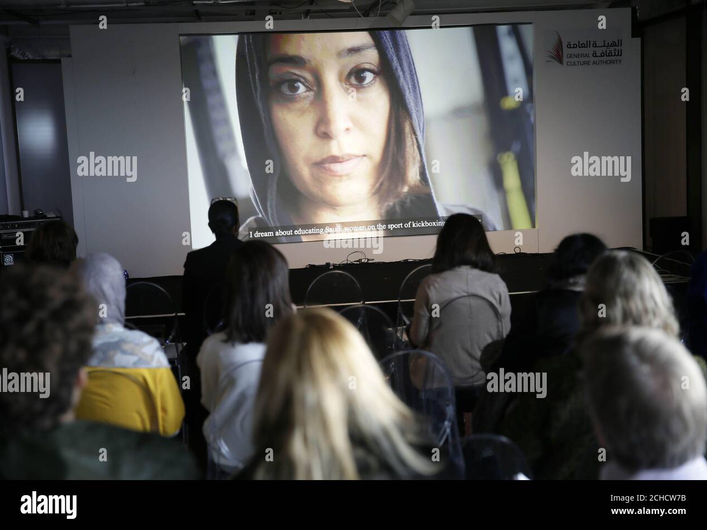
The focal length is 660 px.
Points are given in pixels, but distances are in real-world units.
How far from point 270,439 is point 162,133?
6.40 metres

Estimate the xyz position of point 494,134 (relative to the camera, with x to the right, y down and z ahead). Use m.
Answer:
(1.58, -1.46, 7.42)

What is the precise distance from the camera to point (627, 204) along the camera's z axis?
771cm

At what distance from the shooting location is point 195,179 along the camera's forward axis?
23.3 feet

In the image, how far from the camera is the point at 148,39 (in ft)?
22.7

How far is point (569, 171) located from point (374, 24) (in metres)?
2.75

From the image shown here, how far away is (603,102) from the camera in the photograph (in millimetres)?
7568

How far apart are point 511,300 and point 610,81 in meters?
4.00

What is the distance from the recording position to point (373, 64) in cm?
714

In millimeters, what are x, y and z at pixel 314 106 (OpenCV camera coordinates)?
(-417, -1702, 7129)

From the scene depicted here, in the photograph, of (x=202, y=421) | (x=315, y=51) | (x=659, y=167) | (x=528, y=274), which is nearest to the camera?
(x=202, y=421)

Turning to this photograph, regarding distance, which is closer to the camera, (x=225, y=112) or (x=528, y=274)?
(x=528, y=274)

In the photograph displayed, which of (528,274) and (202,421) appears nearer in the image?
(202,421)

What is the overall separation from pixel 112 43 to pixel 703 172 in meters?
6.62

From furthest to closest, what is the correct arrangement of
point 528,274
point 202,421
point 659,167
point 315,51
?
point 659,167 → point 315,51 → point 528,274 → point 202,421

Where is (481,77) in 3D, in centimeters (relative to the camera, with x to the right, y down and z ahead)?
(142, -207, 734)

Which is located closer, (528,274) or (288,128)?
(528,274)

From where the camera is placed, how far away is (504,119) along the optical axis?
7.42m

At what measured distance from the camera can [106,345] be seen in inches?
86.0

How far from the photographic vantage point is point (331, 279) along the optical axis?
14.4 ft

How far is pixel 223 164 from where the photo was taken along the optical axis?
23.3 feet

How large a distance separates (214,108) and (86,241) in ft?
6.44

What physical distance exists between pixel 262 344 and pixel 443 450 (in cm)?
75
